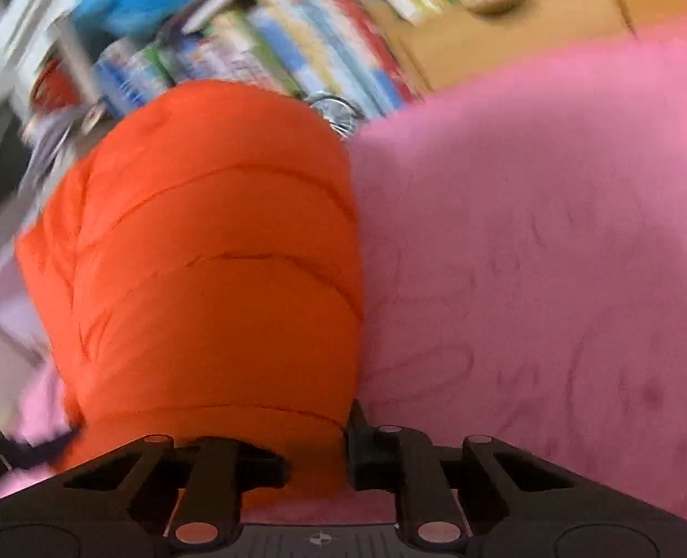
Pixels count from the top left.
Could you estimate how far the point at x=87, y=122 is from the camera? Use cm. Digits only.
49.1
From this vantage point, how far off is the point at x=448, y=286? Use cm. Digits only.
20.7
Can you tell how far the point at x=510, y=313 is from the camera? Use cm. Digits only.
17.4
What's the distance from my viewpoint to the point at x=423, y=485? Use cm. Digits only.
6.9
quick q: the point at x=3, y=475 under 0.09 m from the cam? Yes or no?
no
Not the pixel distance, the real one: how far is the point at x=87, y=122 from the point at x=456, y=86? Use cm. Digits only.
50.2
